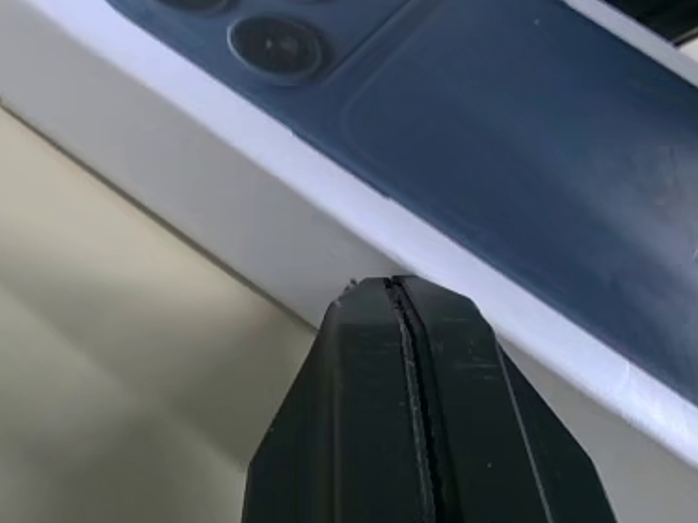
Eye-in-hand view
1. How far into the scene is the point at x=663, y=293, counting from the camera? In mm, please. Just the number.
108
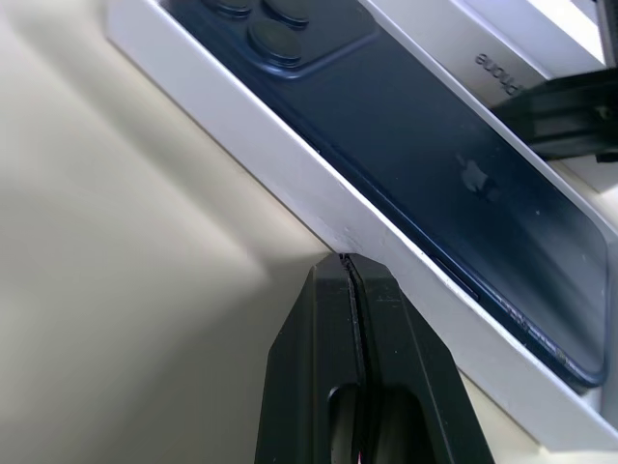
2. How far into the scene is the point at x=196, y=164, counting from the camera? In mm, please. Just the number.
106
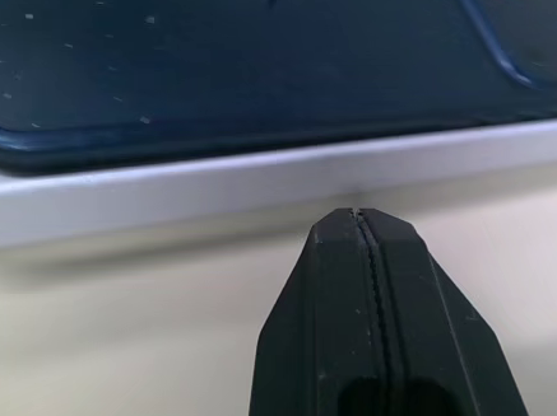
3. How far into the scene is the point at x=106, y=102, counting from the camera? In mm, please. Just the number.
98
